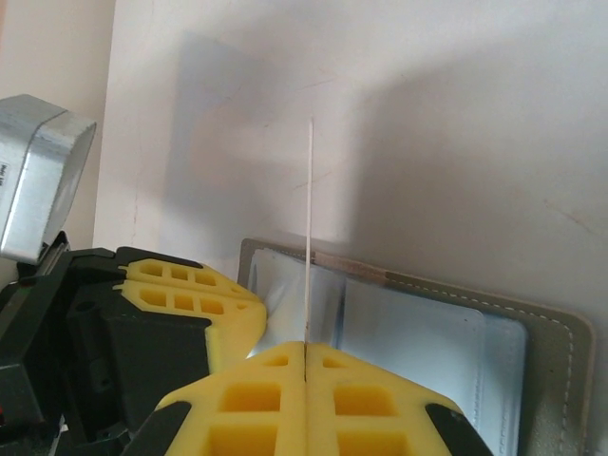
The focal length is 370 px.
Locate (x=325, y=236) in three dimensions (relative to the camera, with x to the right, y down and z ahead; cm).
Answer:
(1.0, 0.3, 16.1)

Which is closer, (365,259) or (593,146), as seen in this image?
(593,146)

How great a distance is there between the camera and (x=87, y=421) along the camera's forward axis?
0.450 feet

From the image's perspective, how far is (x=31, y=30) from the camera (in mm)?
509

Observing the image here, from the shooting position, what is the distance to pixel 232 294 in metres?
0.170

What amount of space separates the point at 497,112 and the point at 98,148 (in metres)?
0.566

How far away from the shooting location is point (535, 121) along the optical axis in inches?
3.92

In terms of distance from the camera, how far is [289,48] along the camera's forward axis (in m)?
0.189

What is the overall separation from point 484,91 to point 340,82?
0.065 metres

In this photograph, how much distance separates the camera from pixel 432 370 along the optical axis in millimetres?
115

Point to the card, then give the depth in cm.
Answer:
[311, 209], 16.9 cm

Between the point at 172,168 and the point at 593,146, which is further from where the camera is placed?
the point at 172,168

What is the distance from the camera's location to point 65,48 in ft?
1.744

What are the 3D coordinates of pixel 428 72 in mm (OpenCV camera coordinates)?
(43, -53, 126)

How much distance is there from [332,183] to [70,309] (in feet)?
0.353

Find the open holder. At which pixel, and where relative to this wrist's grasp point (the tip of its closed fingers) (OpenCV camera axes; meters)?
[556, 380], offset (0.061, 0.004, -0.003)

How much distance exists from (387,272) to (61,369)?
116 mm

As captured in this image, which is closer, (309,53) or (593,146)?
(593,146)

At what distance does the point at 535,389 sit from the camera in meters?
0.094
